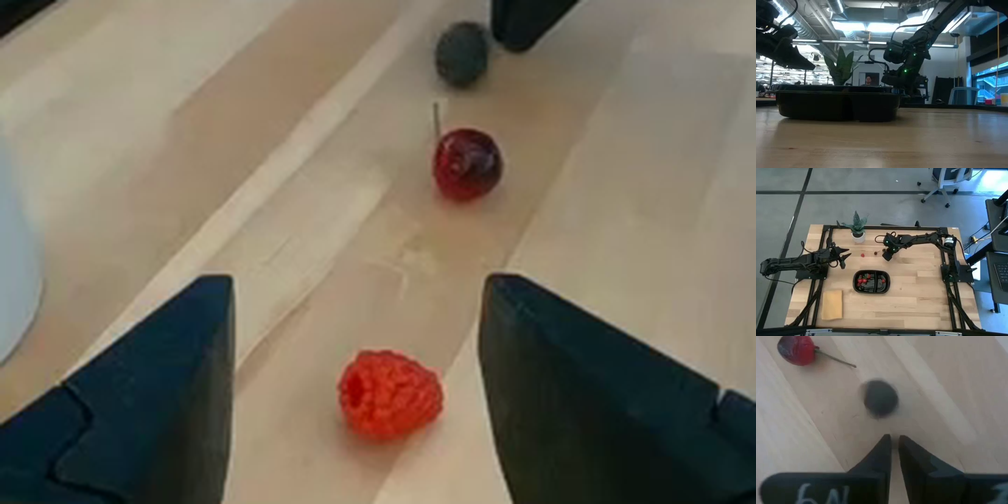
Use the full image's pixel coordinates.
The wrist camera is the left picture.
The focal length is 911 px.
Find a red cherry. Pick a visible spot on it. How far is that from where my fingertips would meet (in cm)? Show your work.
Where the fingertips would meet: at (361, 322), depth ≈ 11.0 cm
Red cherry: at (463, 166), depth ≈ 29.7 cm
Forward = object depth − fingertip depth = 29.7 − 11.0 = 18.7 cm
Right of the fingertips ≈ 5.1 cm
Down from the fingertips ≈ -1.8 cm
Distance = √(forward² + right² + down²) = √(18.7² + 5.1² + (-1.8)²) = 19.5 cm
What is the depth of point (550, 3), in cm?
34.6
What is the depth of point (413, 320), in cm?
26.4
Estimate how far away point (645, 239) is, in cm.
28.5
